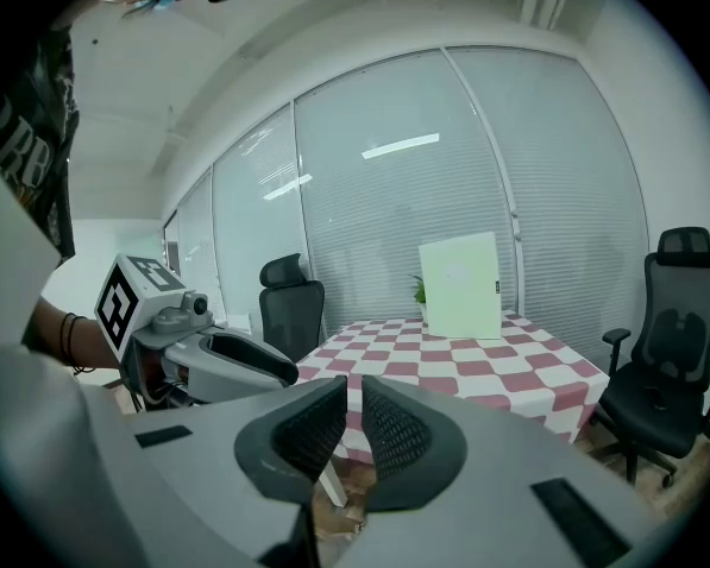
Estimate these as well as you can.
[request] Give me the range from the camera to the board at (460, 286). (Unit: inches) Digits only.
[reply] 20.5
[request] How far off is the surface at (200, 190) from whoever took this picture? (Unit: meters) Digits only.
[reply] 1.537
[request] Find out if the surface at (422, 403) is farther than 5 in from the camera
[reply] No
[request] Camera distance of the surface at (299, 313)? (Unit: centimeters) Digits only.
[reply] 95.5
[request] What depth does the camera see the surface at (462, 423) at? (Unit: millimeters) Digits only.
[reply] 47
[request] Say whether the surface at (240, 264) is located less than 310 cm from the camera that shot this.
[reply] Yes
